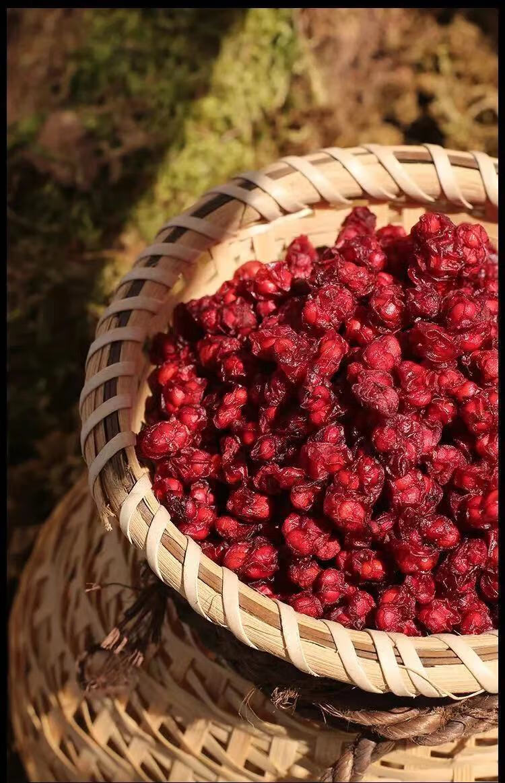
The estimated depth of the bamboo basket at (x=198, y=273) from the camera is 10 inches.
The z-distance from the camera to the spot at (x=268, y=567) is 9 inches.
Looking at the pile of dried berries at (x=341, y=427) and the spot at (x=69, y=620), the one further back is the spot at (x=69, y=620).
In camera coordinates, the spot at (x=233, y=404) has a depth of 9 inches.
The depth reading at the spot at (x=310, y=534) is 8 inches.
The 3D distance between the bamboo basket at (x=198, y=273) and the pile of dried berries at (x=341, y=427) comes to 2 inches.
